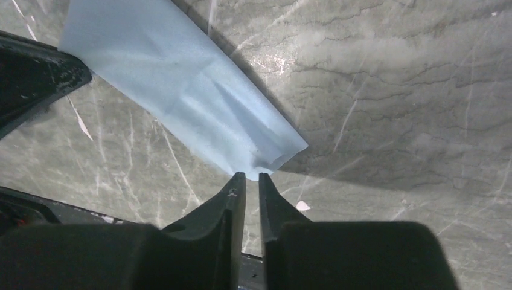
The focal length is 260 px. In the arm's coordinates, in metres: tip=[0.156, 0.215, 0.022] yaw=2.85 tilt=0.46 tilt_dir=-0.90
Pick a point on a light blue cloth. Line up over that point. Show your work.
Light blue cloth: at (137, 41)
Where the gripper would land: (254, 170)
Error right in the picture ≈ -0.054 m
Error up in the picture ≈ 0.071 m
Picture right, in the arm's axes = (cos(yaw), sin(yaw)) = (cos(2.85), sin(2.85)) = (-0.958, 0.287)
Picture up, in the arm's axes = (-sin(yaw), cos(yaw)) = (-0.287, -0.958)
Move = error right * picture right + error up * picture up = -0.054 * (-0.958, 0.287) + 0.071 * (-0.287, -0.958) = (0.031, -0.084) m
Target = tip + move = (0.156, 0.215) + (0.031, -0.084) = (0.187, 0.131) m
Length of the move = sqrt(0.031^2 + (-0.084)^2) = 0.090 m
Lined up already (within 0.02 m)? 0.090 >= 0.02, so no
